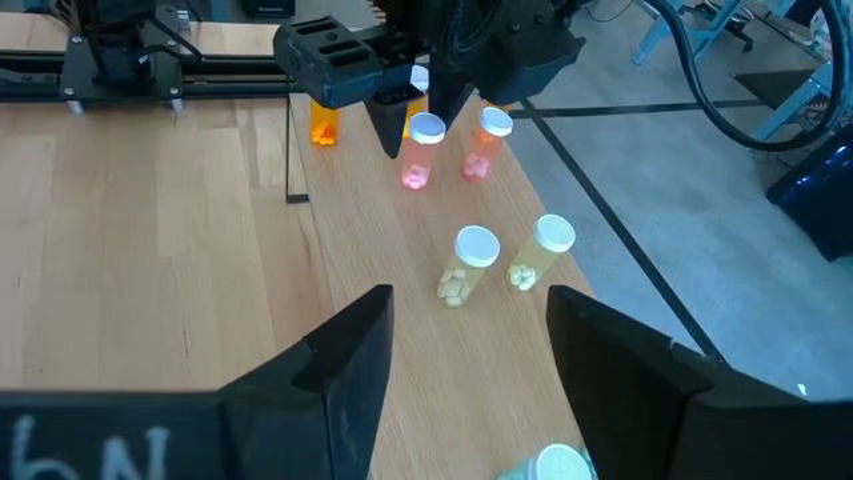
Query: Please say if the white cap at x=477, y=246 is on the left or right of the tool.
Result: Right.
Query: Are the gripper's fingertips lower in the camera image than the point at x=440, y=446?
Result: No.
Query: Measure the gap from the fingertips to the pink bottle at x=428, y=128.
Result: About 22.5 cm.
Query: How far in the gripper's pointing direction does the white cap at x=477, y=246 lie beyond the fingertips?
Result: About 14.2 cm.
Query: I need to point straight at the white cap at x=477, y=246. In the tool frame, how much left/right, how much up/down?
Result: Right 2.1 cm and down 4.0 cm.
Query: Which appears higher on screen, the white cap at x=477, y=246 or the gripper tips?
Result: The white cap at x=477, y=246.
